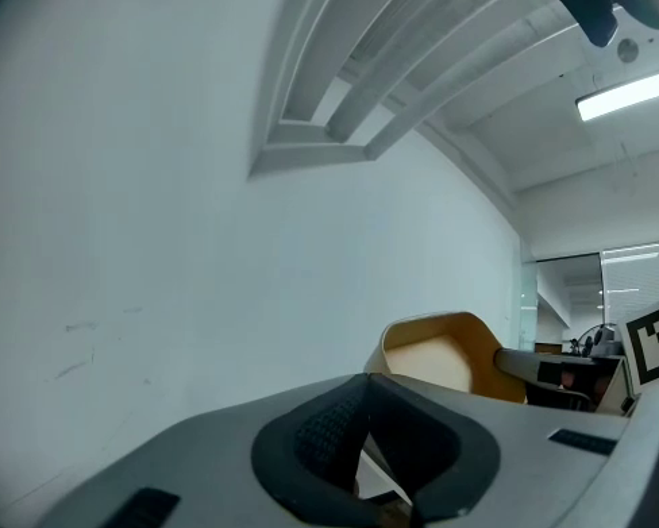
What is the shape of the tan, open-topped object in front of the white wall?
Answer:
It is a box-like shape with rounded corners.
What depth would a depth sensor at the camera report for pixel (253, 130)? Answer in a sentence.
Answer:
Pixel (253, 130) sits about 60.2 centimeters away.
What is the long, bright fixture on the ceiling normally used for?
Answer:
It is normally used for lighting the room.
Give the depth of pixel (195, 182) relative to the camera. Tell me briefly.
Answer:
78.9 centimeters or so.
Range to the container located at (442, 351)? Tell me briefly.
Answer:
Approximately 19.7 centimeters.
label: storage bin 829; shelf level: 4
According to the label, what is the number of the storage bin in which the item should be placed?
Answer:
The item should be placed in storage bin 829.
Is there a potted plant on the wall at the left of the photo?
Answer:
No, there is not.
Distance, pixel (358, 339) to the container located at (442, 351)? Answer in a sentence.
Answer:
It comes to 83.0 centimeters.
